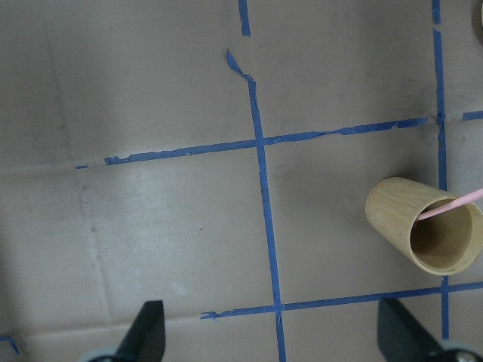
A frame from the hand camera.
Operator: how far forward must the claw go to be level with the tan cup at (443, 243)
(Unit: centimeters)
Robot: I'd say 23.6 centimeters.
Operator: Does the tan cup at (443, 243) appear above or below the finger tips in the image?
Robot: In the image, the tan cup at (443, 243) is above the finger tips.
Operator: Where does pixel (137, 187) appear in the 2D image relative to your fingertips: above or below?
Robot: Pixel (137, 187) appears above the fingertips in the 2D image.
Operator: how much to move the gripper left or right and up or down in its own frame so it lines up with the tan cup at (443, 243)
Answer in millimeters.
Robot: It's 216 millimeters right and 35 millimeters down.
